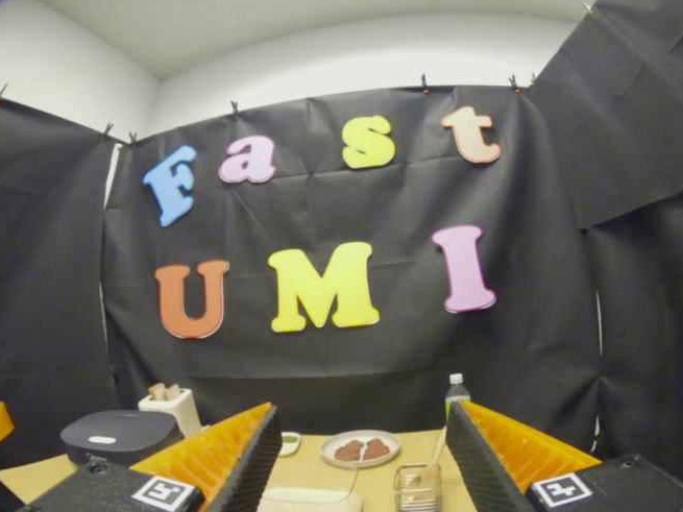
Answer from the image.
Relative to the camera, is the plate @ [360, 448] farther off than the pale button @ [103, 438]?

yes

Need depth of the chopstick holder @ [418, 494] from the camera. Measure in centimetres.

40.3 cm

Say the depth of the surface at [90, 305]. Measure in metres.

1.045 m

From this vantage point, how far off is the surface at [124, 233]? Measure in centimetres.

120.3 cm

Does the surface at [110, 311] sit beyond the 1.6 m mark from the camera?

no

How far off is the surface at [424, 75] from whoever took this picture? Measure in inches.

48.4 in

